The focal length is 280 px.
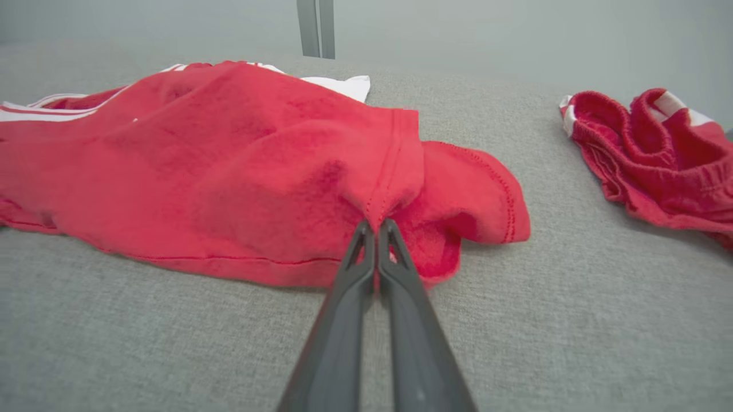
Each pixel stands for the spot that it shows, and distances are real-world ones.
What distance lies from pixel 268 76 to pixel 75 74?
0.308 metres

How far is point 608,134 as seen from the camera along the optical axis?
0.745 ft

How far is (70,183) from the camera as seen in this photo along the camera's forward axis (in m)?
0.166

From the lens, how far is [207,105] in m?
0.159

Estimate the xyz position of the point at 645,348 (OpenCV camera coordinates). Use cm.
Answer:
(14.0, 7.3, 13.4)

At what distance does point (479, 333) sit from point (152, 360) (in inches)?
6.02

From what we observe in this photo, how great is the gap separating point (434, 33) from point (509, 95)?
364mm

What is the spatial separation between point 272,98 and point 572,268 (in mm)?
198

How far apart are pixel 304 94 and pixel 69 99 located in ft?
0.753

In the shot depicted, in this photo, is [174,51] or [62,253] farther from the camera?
[174,51]

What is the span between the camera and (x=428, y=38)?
597 millimetres

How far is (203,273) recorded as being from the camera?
14.8cm

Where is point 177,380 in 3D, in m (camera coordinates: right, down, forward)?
(-0.082, 0.077, 0.121)

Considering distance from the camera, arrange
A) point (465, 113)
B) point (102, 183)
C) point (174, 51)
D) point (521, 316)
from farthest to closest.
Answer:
point (174, 51), point (465, 113), point (102, 183), point (521, 316)

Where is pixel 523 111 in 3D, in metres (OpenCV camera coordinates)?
(0.160, -0.094, 0.283)

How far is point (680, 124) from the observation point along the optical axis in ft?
0.633

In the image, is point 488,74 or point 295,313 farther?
point 488,74

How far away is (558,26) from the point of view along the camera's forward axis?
0.538 m

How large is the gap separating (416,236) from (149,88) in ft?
0.701

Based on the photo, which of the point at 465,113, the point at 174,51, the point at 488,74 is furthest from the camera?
the point at 488,74

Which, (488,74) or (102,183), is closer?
(102,183)

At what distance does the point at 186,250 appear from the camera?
150 mm

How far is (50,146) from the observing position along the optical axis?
0.596 ft
